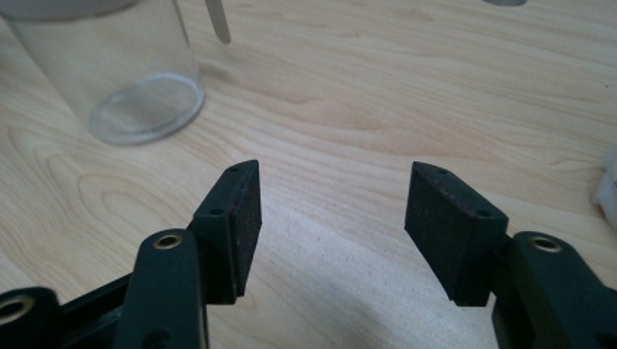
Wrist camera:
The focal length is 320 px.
Checking the surface at 466,284 against the jar at 115,69, the farther from the camera turns out to be the jar at 115,69.
The surface at 352,295 and the surface at 349,118 differ in depth, and the closer of them is the surface at 352,295.
The surface at 517,224 appears at a camera distance of 6.0 inches.
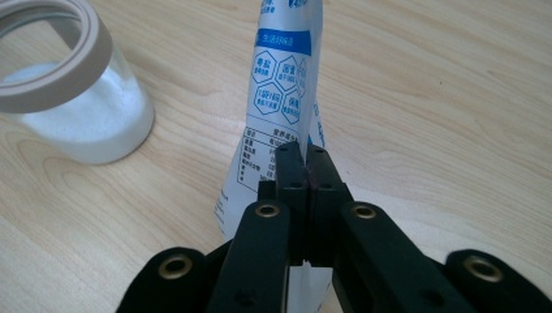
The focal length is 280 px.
Checking the surface at 228,28 against the bag at 287,91, the farther from the camera turns out to be the surface at 228,28.
The surface at 184,74 and the surface at 55,134 differ in depth, and the closer of them is the surface at 55,134.
The surface at 193,89 appears at a camera distance of 9.9 inches.
